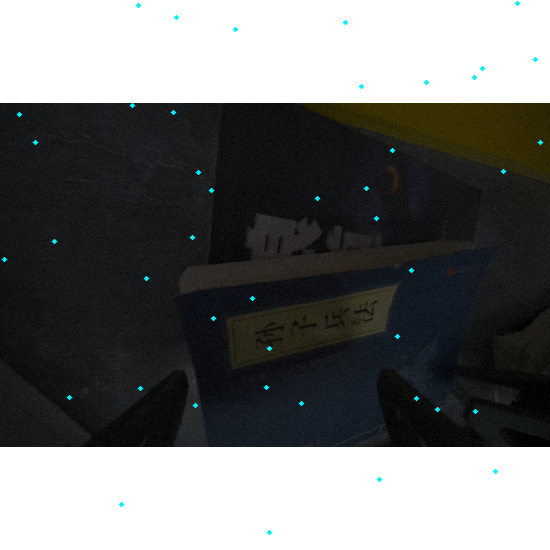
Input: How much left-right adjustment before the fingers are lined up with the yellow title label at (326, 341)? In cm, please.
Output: About 2.8cm right, I think.
